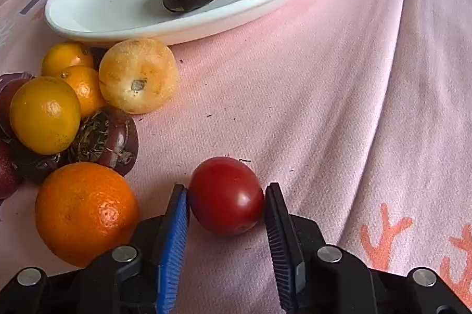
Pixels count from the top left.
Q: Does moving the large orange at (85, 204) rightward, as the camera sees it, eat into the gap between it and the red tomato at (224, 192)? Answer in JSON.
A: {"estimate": "yes"}
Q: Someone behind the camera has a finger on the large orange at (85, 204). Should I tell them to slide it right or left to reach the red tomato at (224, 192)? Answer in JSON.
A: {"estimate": "right"}
